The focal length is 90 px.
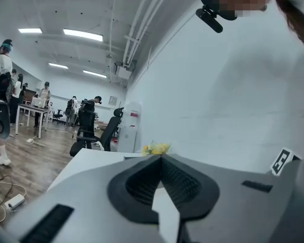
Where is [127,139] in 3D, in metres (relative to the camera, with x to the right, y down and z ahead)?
(-0.408, 0.303, 1.547)

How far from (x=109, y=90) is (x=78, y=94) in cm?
172.3

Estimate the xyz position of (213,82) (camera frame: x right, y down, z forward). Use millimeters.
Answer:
(332, -205, 402)

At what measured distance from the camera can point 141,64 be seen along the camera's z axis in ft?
8.024

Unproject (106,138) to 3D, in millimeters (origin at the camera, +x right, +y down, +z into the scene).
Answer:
(-632, 249, 1248)

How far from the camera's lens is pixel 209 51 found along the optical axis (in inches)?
16.53

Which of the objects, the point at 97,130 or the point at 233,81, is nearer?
the point at 233,81

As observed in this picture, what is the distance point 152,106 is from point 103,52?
3.669m

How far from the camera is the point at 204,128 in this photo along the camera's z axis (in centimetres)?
43.8

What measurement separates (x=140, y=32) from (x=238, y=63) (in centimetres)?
197.1

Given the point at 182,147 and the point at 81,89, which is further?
the point at 81,89

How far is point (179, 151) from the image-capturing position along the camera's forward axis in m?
0.586

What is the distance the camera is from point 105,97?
15.356ft

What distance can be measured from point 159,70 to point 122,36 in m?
2.464

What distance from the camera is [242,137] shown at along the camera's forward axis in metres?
0.264

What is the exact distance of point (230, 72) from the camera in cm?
31.5

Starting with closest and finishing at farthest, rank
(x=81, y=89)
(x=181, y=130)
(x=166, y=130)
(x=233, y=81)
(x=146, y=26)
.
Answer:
(x=233, y=81) → (x=181, y=130) → (x=166, y=130) → (x=146, y=26) → (x=81, y=89)

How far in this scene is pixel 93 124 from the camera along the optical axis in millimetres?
1591

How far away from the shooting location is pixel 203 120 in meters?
0.450

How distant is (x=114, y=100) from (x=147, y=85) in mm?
3917

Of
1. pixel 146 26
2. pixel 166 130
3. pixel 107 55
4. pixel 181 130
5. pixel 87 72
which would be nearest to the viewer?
pixel 181 130

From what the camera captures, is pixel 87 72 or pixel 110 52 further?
pixel 87 72

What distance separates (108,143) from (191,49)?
1530 mm
